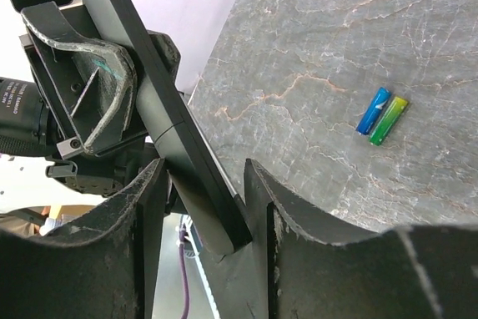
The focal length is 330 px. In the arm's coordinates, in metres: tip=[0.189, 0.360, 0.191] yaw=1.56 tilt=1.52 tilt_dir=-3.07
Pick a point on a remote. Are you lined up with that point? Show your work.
Remote: at (144, 84)
Where the gripper would land if lowered vertically: (204, 166)
Offset right in the picture ≈ 0.013 m (as if seen from straight overhead; perspective puts the point's pixel left of the landing spot)
Offset up in the picture ≈ 0.022 m
Picture right, in the arm's axes = (cos(yaw), sin(yaw)) = (cos(1.56), sin(1.56)) = (0.011, 1.000)
Picture up, in the arm's axes = (-sin(yaw), cos(yaw)) = (-1.000, 0.011)
Move = offset right * picture right + offset up * picture up = 0.013 * (0.011, 1.000) + 0.022 * (-1.000, 0.011) = (-0.022, 0.013) m
New position = tip + move = (0.189, 0.360) + (-0.022, 0.013) = (0.167, 0.373) m
Length of the move = sqrt((-0.022)^2 + 0.013^2) = 0.026 m
Lined up (within 0.02 m)? 0.026 >= 0.02, so no
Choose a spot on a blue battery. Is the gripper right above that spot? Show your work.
Blue battery: at (374, 111)
Where the gripper would land if lowered vertically: (204, 166)
Offset right in the picture ≈ 0.002 m
Offset up in the picture ≈ 0.096 m
Picture right, in the arm's axes = (cos(yaw), sin(yaw)) = (cos(1.56), sin(1.56)) = (0.011, 1.000)
Picture up, in the arm's axes = (-sin(yaw), cos(yaw)) = (-1.000, 0.011)
Move = offset right * picture right + offset up * picture up = 0.002 * (0.011, 1.000) + 0.096 * (-1.000, 0.011) = (-0.096, 0.003) m
New position = tip + move = (0.189, 0.360) + (-0.096, 0.003) = (0.093, 0.363) m
Length of the move = sqrt((-0.096)^2 + 0.003^2) = 0.096 m
Lined up (within 0.02 m)? 0.096 >= 0.02, so no
